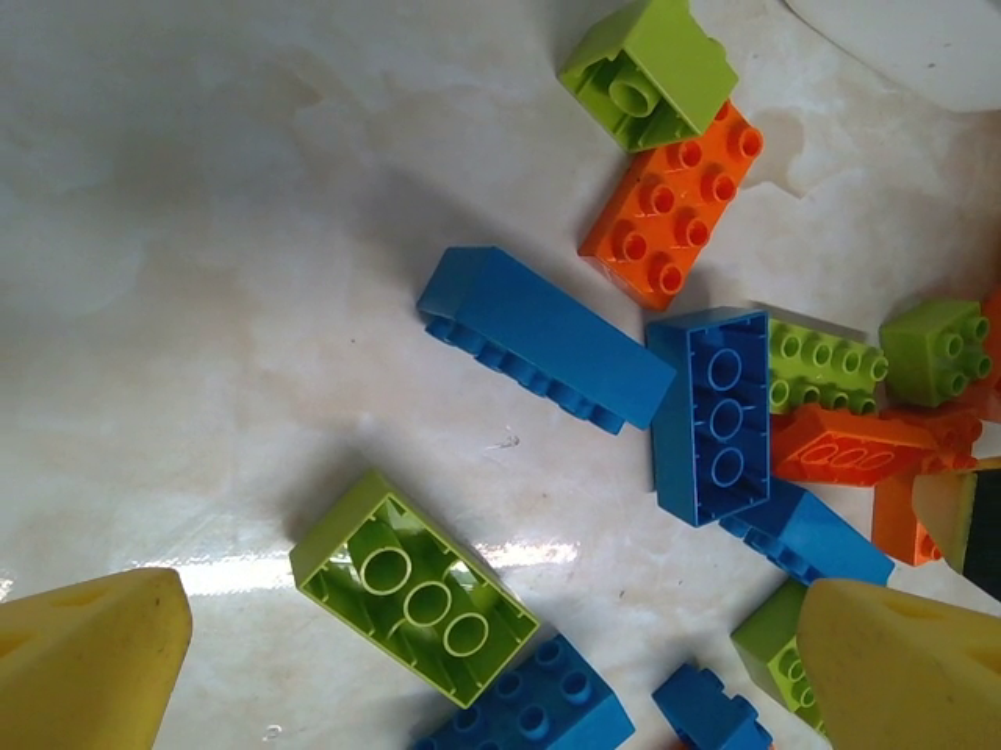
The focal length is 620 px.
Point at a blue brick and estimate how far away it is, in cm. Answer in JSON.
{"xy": [491, 308], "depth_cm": 14.1}
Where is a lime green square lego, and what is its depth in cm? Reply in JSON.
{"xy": [377, 563], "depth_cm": 15.9}
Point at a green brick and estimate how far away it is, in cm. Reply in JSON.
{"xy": [932, 344], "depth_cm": 22.8}
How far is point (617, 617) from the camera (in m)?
0.216
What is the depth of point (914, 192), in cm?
23.6
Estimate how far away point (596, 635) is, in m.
0.214
